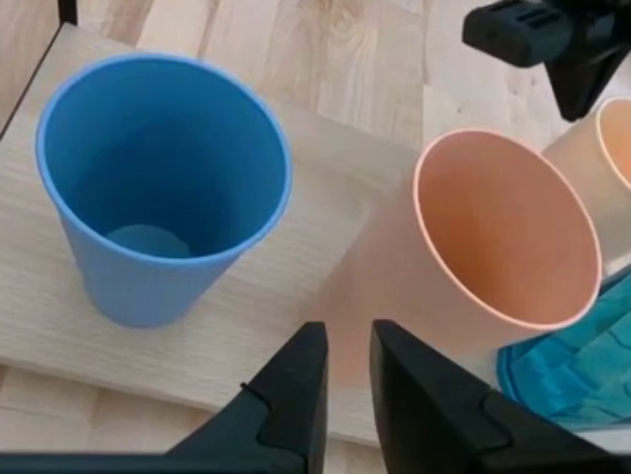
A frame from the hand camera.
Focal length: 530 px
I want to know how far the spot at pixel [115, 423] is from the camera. Approximately 262 millimetres.
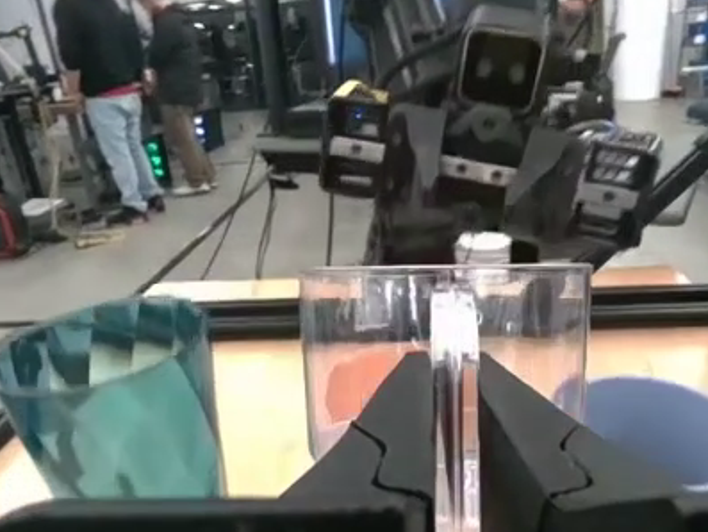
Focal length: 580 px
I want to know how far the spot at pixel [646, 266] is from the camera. Approximately 779 millimetres.
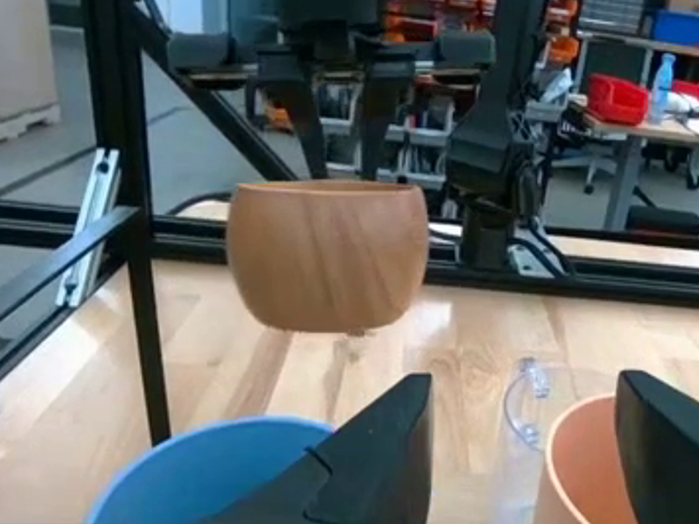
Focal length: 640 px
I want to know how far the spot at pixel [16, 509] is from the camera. Approximately 369 millimetres.
